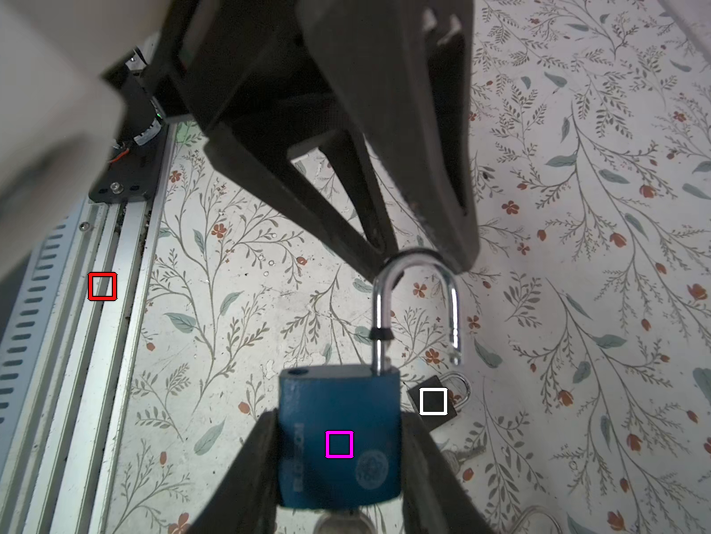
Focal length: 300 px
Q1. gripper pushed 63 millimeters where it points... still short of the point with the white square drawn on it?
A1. Yes.

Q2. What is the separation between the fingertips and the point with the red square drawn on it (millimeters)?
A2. 316

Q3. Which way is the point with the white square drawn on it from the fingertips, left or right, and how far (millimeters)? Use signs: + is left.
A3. -77

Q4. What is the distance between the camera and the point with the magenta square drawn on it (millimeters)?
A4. 84

